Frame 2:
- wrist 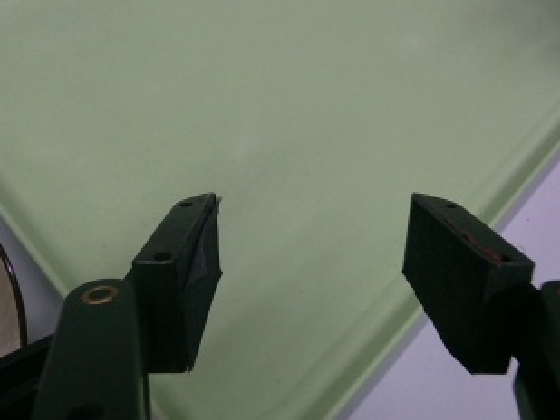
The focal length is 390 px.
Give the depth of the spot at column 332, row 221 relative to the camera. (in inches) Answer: 7.2
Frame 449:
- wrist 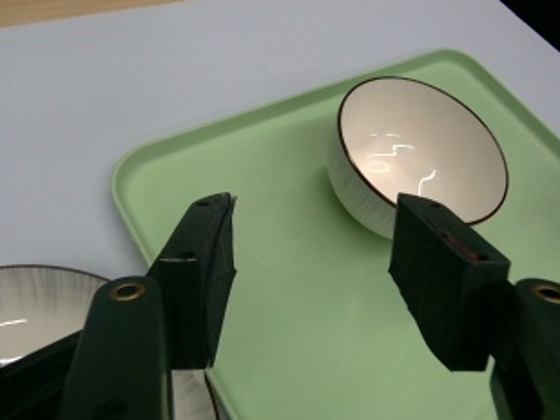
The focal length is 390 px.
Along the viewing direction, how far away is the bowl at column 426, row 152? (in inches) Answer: 11.4
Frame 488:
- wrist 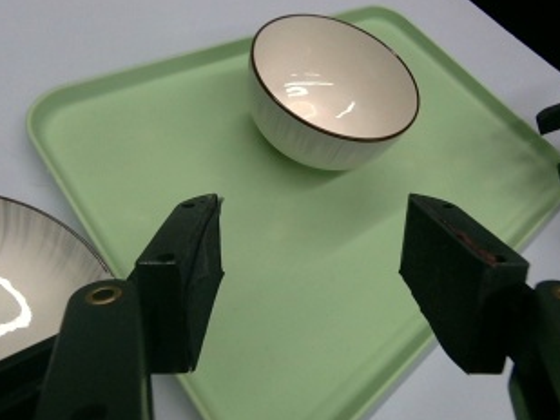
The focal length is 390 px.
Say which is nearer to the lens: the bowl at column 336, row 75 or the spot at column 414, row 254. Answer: spot at column 414, row 254
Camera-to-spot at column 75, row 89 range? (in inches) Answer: 10.2
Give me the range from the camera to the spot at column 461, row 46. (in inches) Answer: 17.7
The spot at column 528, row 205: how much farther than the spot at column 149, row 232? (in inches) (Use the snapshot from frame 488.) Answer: 4.1
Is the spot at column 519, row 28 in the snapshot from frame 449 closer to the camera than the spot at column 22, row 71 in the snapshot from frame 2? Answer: no
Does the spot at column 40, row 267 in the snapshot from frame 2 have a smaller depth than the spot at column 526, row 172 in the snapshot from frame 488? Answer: yes
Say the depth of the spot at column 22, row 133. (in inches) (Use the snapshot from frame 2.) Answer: 6.9
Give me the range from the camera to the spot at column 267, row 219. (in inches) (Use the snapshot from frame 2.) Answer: 7.0
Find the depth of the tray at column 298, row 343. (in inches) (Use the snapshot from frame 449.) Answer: 9.0
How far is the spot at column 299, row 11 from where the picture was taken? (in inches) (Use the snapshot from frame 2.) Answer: 9.3
